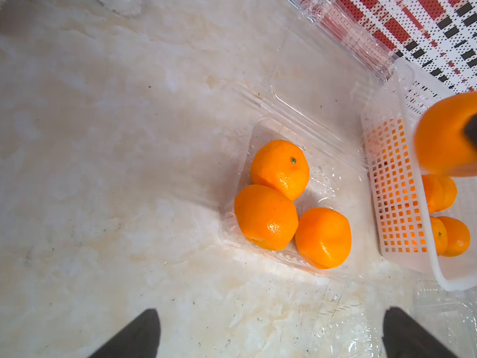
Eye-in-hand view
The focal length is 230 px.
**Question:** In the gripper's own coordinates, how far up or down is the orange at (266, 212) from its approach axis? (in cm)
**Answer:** Down: 3.6 cm

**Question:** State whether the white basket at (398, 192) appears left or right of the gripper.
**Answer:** Right

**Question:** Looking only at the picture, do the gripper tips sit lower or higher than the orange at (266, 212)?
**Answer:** Lower

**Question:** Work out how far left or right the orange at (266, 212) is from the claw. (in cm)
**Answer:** Left: 0.4 cm

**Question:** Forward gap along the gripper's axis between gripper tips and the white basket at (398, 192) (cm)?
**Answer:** About 26.5 cm

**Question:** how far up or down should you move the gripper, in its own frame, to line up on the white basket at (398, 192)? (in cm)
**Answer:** Down: 8.0 cm

